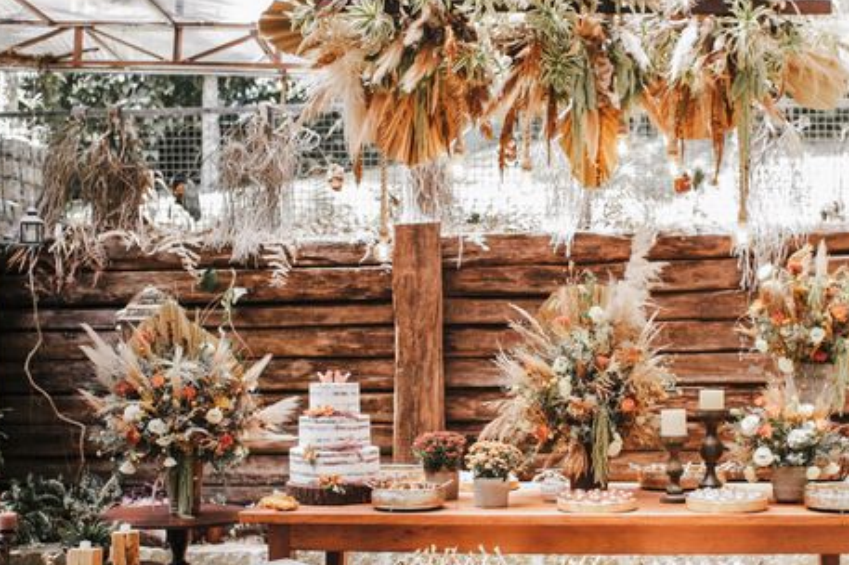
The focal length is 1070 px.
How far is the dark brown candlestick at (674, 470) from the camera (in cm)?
525.0
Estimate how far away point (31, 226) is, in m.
8.44
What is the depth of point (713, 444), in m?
5.23
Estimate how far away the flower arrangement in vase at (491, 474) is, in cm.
507.0
